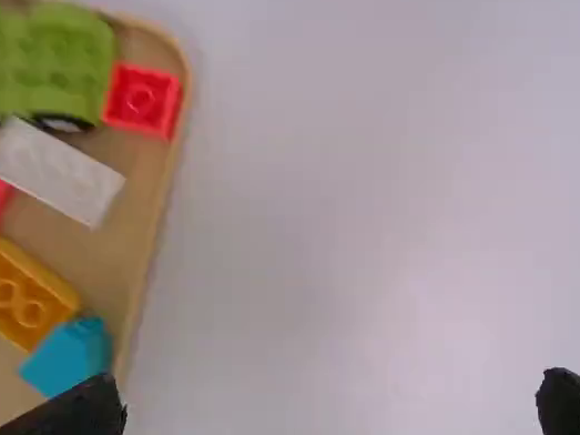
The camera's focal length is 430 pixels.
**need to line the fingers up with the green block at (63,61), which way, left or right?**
left

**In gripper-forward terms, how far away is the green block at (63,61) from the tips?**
about 16.5 cm

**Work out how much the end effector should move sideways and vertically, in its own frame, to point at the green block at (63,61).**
13.6 cm to the left, then 5.7 cm up

